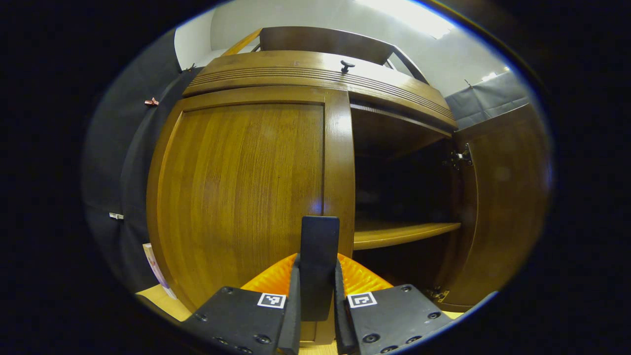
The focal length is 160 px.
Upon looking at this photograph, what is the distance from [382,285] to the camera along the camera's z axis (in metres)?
0.07

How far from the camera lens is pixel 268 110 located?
173mm

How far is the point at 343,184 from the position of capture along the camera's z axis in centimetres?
16.6

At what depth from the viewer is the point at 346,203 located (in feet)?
0.53

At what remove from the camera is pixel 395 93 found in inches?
8.52

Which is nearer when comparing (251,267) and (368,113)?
(251,267)

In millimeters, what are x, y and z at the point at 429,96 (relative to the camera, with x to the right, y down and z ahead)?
(267, -218, 239)

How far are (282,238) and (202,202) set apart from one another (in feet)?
0.33

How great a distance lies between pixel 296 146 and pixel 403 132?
0.24 m

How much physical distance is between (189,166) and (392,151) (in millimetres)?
486

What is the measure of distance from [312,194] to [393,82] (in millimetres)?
294

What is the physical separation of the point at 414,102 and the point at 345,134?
19.0cm

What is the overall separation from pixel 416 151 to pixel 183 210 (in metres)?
0.53

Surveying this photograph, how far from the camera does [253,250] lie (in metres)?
0.14

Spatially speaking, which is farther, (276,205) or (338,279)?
(276,205)

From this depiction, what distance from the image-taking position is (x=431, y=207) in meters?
0.32

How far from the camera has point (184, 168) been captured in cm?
14.6

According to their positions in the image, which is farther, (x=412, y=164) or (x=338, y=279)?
(x=412, y=164)

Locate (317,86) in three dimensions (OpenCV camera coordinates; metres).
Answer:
(0.006, -0.154, 0.193)

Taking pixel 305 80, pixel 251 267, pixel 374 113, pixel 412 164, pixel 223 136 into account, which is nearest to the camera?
pixel 251 267

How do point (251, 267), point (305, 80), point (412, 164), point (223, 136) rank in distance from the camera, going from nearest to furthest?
point (251, 267) → point (223, 136) → point (305, 80) → point (412, 164)

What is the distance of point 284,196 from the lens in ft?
0.52

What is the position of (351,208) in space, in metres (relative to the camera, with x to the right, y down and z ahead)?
(0.041, 0.035, 0.163)
